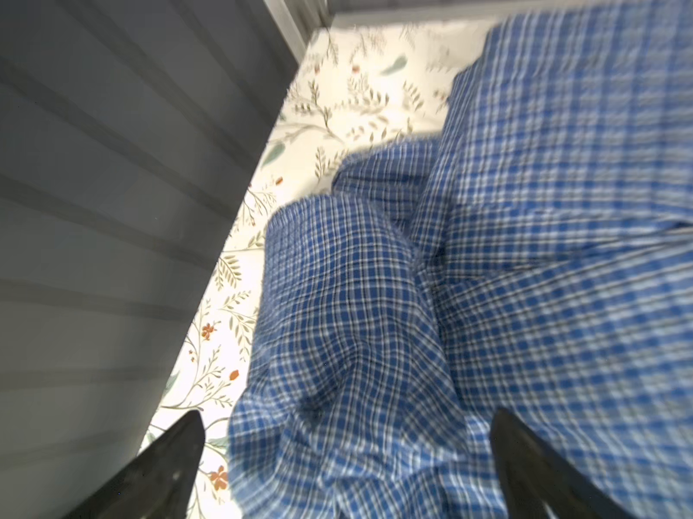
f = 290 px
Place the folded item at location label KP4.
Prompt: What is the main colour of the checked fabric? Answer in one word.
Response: Blue

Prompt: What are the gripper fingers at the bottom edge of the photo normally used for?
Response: They are used to grasp and hold objects.

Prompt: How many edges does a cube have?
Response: Twelve edges

Prompt: Report the depth value at the surface at column 600, row 440. Answer in a sentence.
Response: The range from the camera to the surface at column 600, row 440 is 10.1 cm.

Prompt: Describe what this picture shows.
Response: Crumpled checked fabric lies on a pale surface with a leafy floral pattern, beside a grey ridged panel, with two dark gripper fingers at the bottom edge.

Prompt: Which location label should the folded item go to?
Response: Location KP4

